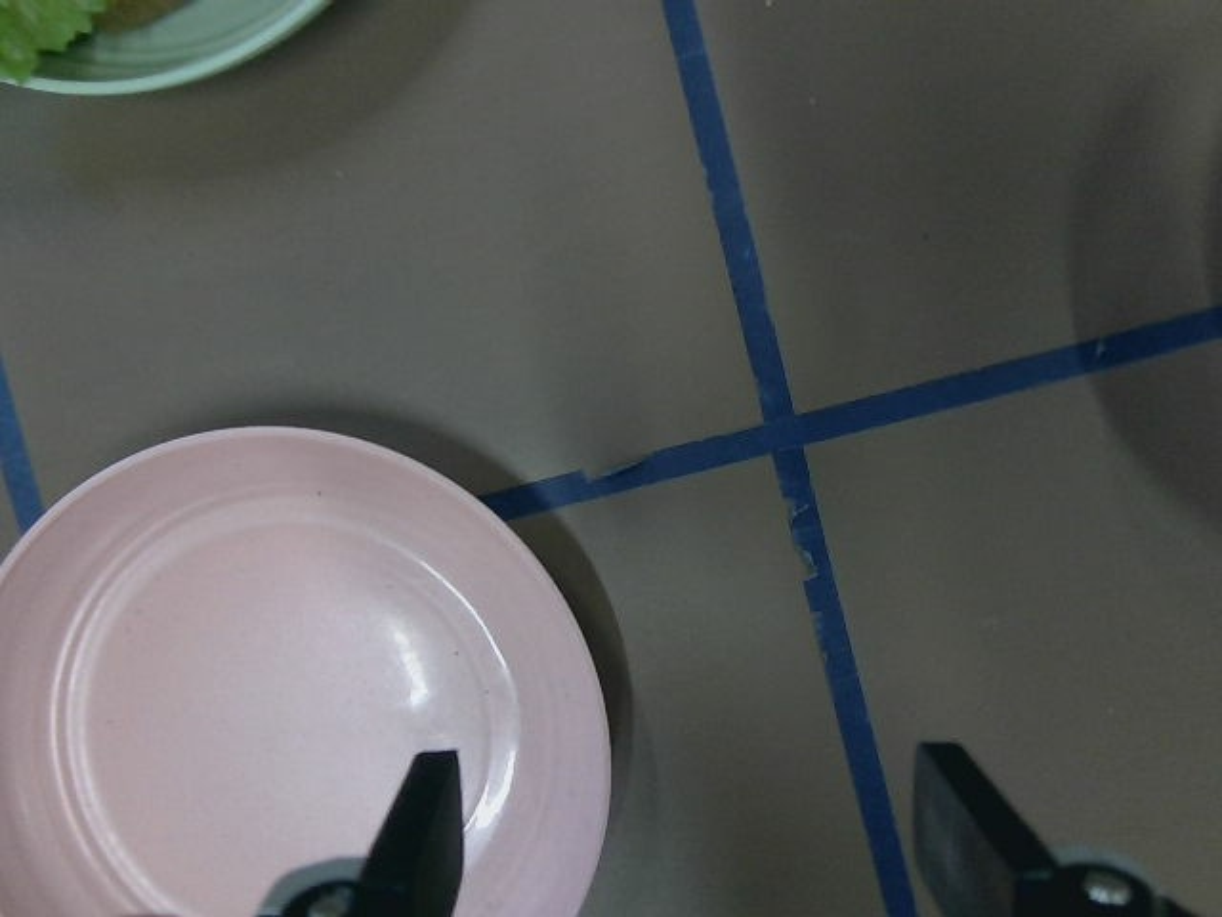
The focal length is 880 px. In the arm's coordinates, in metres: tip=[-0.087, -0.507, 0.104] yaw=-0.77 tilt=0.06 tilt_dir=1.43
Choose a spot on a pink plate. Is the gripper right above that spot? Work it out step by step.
Pink plate: at (256, 616)
Spot straight below the gripper: (670, 626)
Gap right in the image ≈ -0.129 m
Gap up in the image ≈ 0.004 m
Image right, in the arm's axes = (cos(yaw), sin(yaw)) = (cos(-0.77), sin(-0.77)) = (0.718, -0.696)
Image up, in the arm's axes = (-sin(yaw), cos(yaw)) = (0.696, 0.718)
Move = gap right · image right + gap up · image up = -0.129 · (0.718, -0.696) + 0.004 · (0.696, 0.718) = (-0.090, 0.093) m
New position = tip + move = (-0.087, -0.507) + (-0.090, 0.093) = (-0.177, -0.414) m
Distance to move = √((-0.090)² + 0.093²) = 0.129 m
Lined up (within 0.02 m)? 0.129 ≥ 0.02, so no
